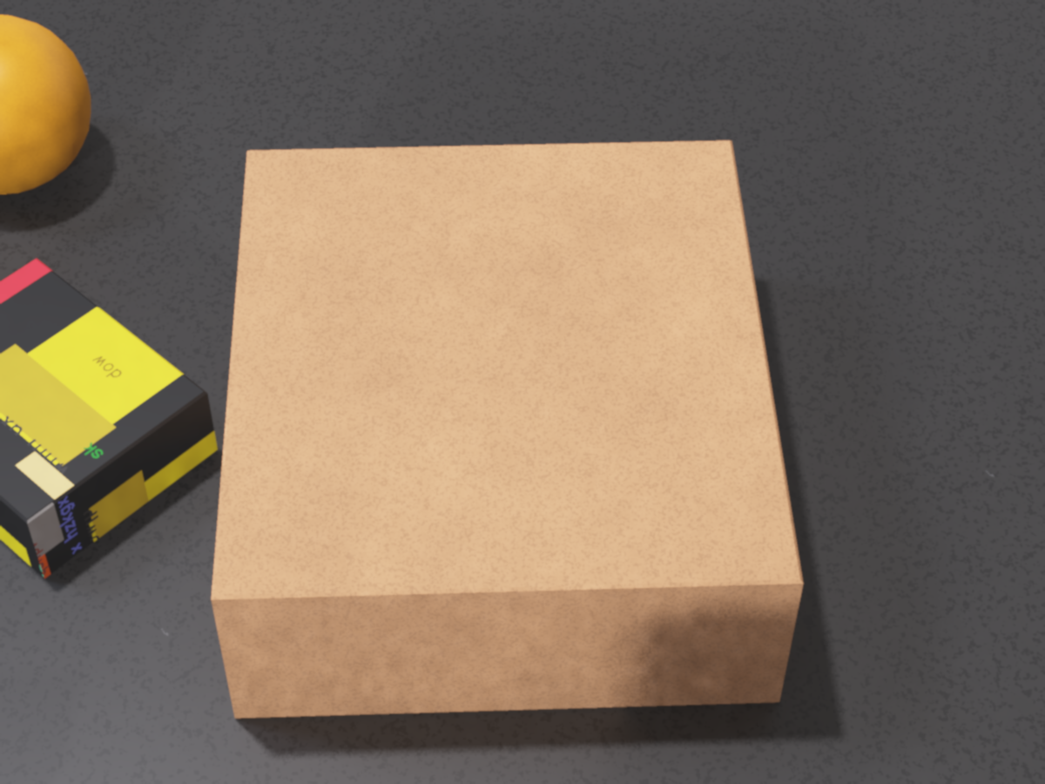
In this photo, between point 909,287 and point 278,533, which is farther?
point 909,287

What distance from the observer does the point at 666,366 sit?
1.820ft

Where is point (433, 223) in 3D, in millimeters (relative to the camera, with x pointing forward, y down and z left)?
(592, -51, 27)

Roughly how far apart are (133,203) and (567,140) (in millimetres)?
157

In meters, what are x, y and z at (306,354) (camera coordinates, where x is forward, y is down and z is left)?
(0.557, -0.011, 0.062)

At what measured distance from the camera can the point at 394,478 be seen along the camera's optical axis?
52.7 centimetres

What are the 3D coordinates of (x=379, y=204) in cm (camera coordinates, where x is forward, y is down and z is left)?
(59.7, -5.8, 4.4)

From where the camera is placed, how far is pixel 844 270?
66.4 cm

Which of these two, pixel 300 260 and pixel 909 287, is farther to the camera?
pixel 909 287

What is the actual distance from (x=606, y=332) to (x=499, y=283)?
0.037 m

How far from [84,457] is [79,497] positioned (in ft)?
0.039

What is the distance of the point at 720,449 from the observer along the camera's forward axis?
53.5 centimetres

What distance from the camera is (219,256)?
666mm

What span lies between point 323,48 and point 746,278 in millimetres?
236

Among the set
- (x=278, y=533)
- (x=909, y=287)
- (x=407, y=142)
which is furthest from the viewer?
(x=407, y=142)

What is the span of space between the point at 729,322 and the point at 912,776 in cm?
13.8

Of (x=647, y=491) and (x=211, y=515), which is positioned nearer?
(x=647, y=491)

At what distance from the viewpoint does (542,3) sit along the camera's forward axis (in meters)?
0.758

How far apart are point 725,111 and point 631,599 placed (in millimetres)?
265

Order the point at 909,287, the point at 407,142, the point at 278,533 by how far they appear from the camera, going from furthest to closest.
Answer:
the point at 407,142 > the point at 909,287 > the point at 278,533

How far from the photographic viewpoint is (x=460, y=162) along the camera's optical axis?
61.0 cm

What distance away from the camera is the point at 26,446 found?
574 millimetres

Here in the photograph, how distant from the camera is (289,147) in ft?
2.304
